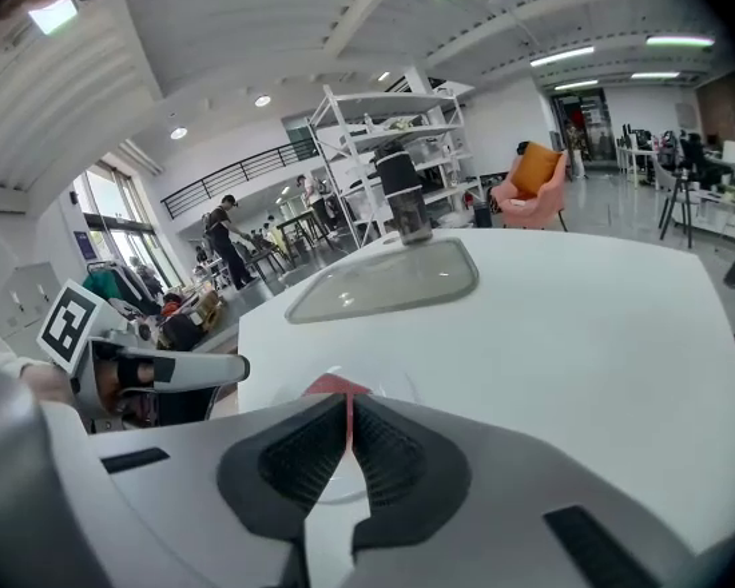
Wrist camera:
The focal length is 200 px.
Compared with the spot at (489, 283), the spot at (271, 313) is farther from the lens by 19.5 cm.
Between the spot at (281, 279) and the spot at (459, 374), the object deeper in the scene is the spot at (281, 279).
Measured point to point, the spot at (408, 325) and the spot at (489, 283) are 13.5 cm apart.
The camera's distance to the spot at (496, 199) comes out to 176.9 cm.
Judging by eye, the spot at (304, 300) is 45.2 cm from the camera.
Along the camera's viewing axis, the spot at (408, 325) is 26.1 cm out.
